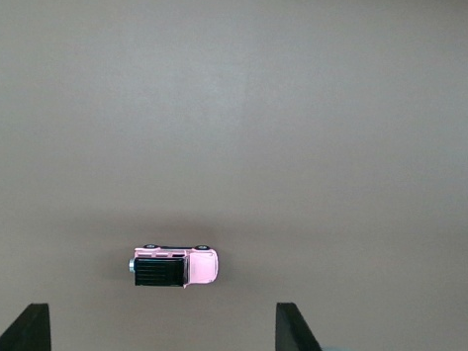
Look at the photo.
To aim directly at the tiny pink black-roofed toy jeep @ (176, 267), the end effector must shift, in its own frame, down.
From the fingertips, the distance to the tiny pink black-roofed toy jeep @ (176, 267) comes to 39.2 cm.
